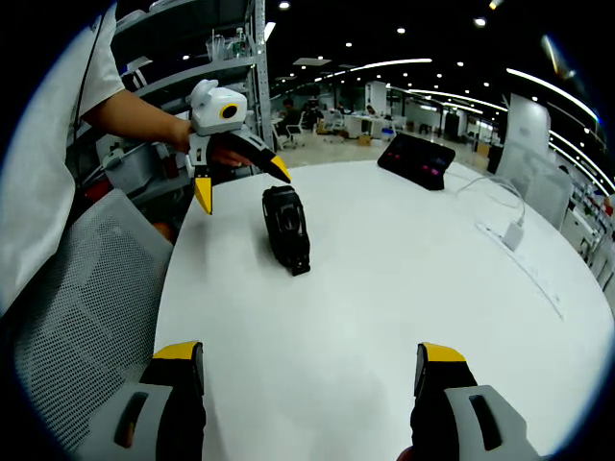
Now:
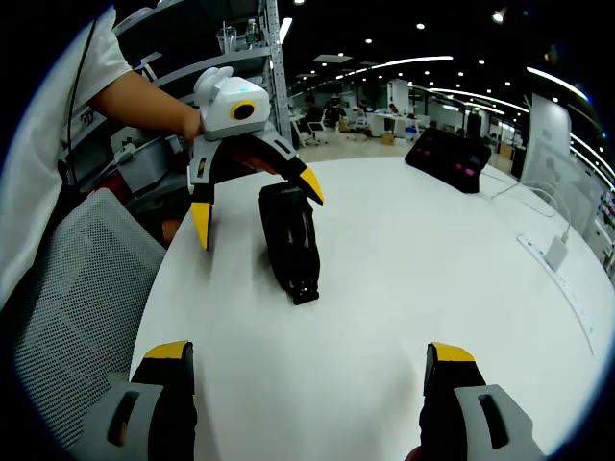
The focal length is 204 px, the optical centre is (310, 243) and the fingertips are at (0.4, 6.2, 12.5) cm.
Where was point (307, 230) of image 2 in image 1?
[300, 221]
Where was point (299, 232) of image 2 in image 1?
[295, 222]
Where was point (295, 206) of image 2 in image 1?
[291, 202]
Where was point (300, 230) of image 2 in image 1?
[296, 221]
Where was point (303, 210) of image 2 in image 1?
[297, 206]
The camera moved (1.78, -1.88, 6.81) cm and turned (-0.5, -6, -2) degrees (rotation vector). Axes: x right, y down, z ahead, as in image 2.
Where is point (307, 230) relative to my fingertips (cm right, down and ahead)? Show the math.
In image 1: (300, 221)
Lens distortion: small
Corrected for the turn = (300, 221) rotated by (0.5, 6, 2) degrees = (322, 219)
Parallax in x = 322 - 307 = 15 px
Pixels from centre = 322 - 310 = 12 px
Depth = (focal length * move right - pixels from centre * move ahead) / parallax = (204 * 1.78 - 12 * 6.81) / 15 = (363.12 - 81.72) / 15 = 281.4 / 15 = 18.8 cm
Right of the camera = (x - centre x) * depth / focal length = (307 - 310) * 18.8 / 204 = -0.3 cm
Down from the camera = (y - centre y) * depth / focal length = (230 - 243) * 18.8 / 204 = -1.2 cm
From the fingertips = (right, down, depth) - fingertips = (-0.3, -1.2, 18.8) - (0.4, 6.2, 12.5) = (-0.7, -7.4, 6.3) cm
Would closing now pinch that exact spot? no
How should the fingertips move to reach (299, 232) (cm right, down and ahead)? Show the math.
In image 1: (295, 222)
Lens distortion: small
Corrected for the turn = (295, 222) rotated by (0.5, 6, 2) degrees = (317, 220)
Parallax in x = 317 - 299 = 18 px
Pixels from centre = 317 - 310 = 7 px
Depth = (focal length * move right - pixels from centre * move ahead) / parallax = (204 * 1.78 - 7 * 6.81) / 18 = (363.12 - 47.67) / 18 = 315.45 / 18 = 17.5 cm
Right of the camera = (x - centre x) * depth / focal length = (299 - 310) * 17.5 / 204 = -0.9 cm
Down from the camera = (y - centre y) * depth / focal length = (232 - 243) * 17.5 / 204 = -0.9 cm
From the fingertips = (right, down, depth) - fingertips = (-0.9, -0.9, 17.5) - (0.4, 6.2, 12.5) = (-1.3, -7.1, 5.0) cm
Would closing now pinch that exact spot? no
